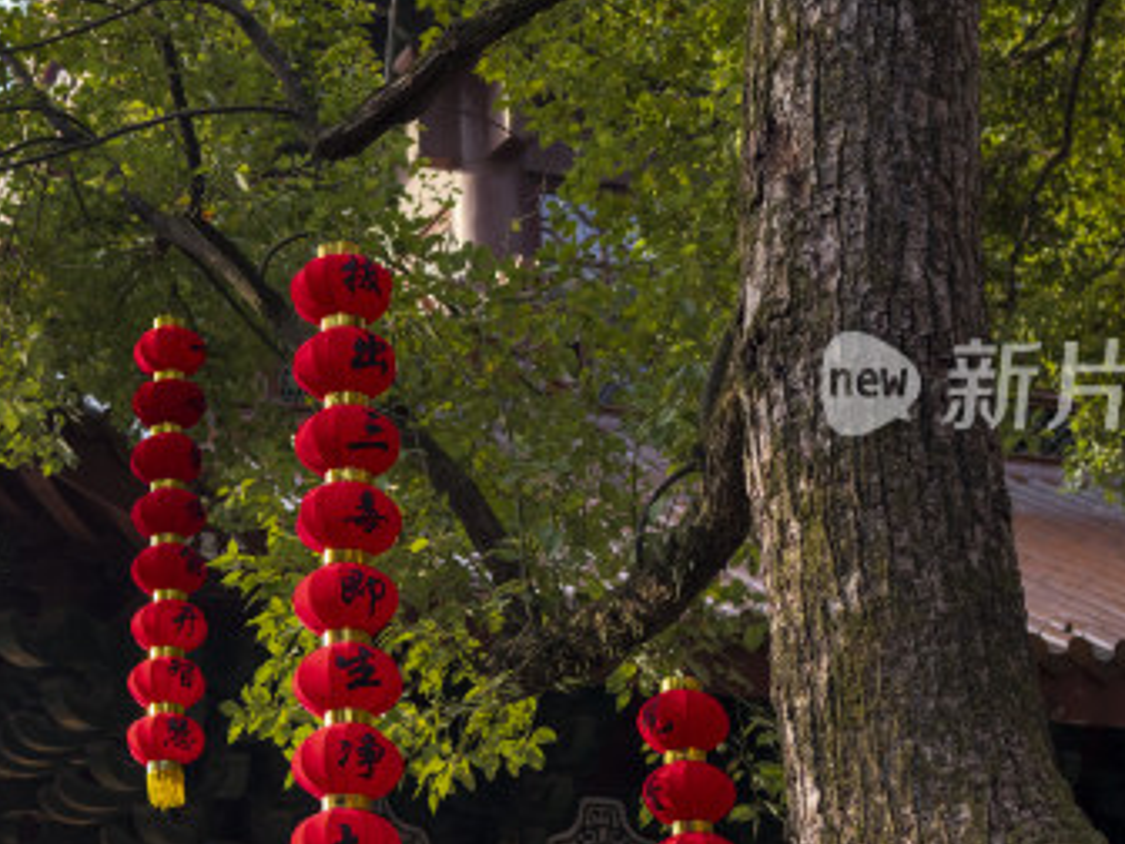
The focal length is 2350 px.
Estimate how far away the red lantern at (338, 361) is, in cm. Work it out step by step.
Edges: (292, 363), (395, 362)
Real size: about 20.0 cm
Size in pixels = sqrt((395 - 292)^2 + (363 - 362)^2) = 103 px
Distance from the camera = focal length * real size / size in pixels = 2350 * 20.0 / 103 = 456.3 cm
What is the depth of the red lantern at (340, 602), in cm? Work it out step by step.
Edges: (293, 597), (398, 597)
Real size: about 19.8 cm
Size in pixels = 398 - 293 = 105 px
Distance from the camera = focal length * real size / size in pixels = 2350 * 19.8 / 105 = 443.1 cm
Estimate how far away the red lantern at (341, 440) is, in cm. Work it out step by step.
Edges: (294, 440), (400, 440)
Real size: about 20.4 cm
Size in pixels = 400 - 294 = 106 px
Distance from the camera = focal length * real size / size in pixels = 2350 * 20.4 / 106 = 452.3 cm
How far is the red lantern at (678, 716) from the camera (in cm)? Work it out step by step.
Edges: (636, 720), (729, 720)
Real size: about 20.4 cm
Size in pixels = 729 - 636 = 93 px
Distance from the camera = focal length * real size / size in pixels = 2350 * 20.4 / 93 = 515.5 cm
